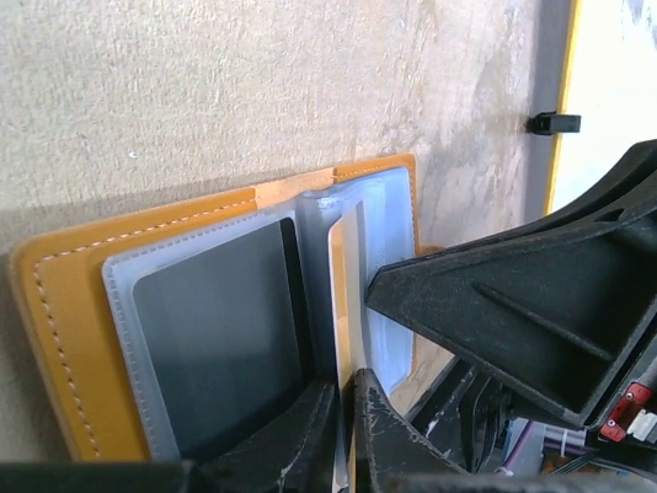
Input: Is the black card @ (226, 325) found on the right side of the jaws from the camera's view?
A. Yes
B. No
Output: B
